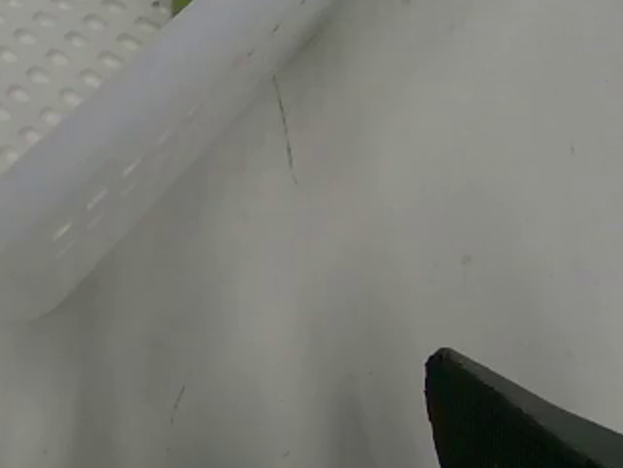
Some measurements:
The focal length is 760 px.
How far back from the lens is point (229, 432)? Point (229, 432) appears at a camera distance of 198 mm.
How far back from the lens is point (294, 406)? Point (294, 406) appears at a camera distance of 203 mm.
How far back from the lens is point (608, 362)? Point (608, 362) appears at a camera distance of 216 mm.
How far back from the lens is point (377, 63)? Point (377, 63) appears at a camera distance of 262 mm.
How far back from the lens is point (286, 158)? Point (286, 158) appears at a camera distance of 241 mm.
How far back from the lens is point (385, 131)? Point (385, 131) appears at a camera distance of 249 mm.
